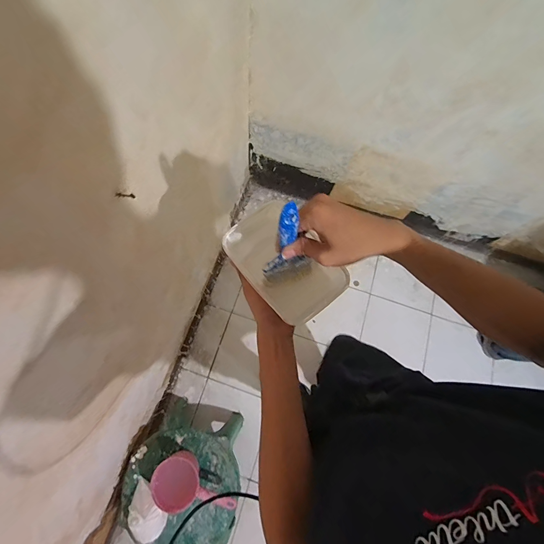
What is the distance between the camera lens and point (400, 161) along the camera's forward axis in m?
1.202

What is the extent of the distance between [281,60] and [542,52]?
2.183 ft

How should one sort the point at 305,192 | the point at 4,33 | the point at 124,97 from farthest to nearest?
the point at 305,192
the point at 124,97
the point at 4,33

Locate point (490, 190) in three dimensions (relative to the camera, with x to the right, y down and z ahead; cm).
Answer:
(81.2, -31.0, 119.7)

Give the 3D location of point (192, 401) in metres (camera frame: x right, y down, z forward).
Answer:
(-0.341, 0.549, 1.360)

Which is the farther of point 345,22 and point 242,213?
point 242,213

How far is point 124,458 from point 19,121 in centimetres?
111.0

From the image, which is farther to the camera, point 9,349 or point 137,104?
point 137,104

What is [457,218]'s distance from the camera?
142.6 centimetres

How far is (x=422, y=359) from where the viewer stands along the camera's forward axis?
1.460 metres

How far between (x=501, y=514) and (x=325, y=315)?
1308 millimetres

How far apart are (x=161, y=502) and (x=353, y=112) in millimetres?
1387

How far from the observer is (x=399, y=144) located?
1115 mm

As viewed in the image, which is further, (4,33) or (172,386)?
(172,386)

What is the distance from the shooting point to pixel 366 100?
39.02 inches

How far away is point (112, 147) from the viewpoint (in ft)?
1.451

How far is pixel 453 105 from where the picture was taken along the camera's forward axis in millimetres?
947

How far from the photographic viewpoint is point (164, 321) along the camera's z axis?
1.030 m

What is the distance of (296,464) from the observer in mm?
411

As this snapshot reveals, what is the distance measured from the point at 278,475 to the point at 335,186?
4.426 ft

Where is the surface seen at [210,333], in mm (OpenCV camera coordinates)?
(-293, 286, 1485)

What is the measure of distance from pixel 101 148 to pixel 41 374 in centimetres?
40.5

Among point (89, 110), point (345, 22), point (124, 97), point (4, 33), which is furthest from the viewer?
point (345, 22)
